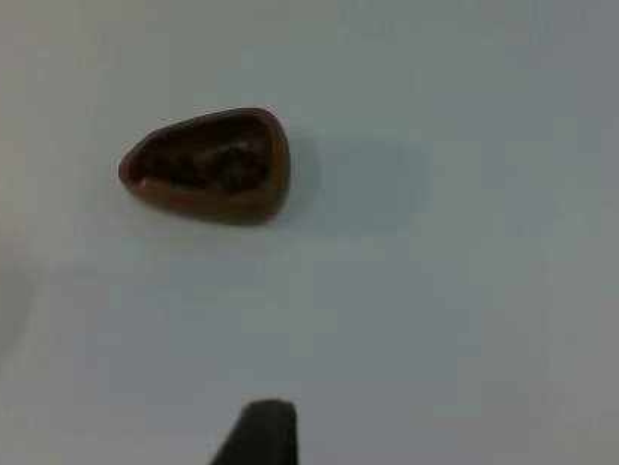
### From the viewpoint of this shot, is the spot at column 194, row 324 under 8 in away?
No.

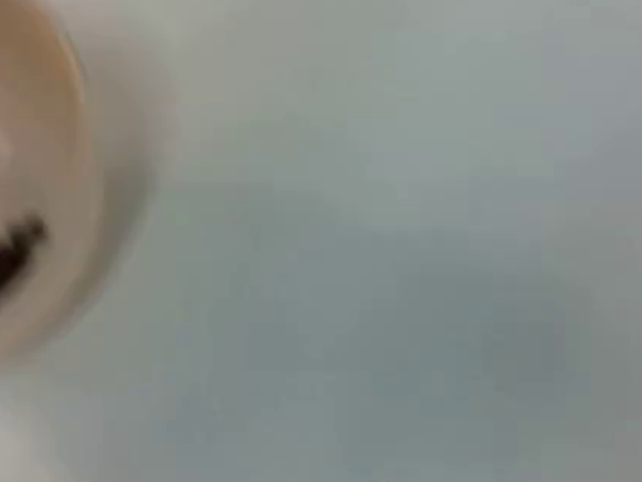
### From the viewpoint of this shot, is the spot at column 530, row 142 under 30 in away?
Yes.

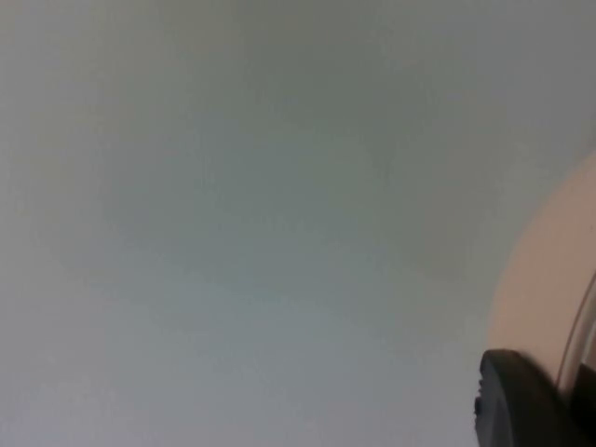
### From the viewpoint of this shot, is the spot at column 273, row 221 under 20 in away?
Yes.

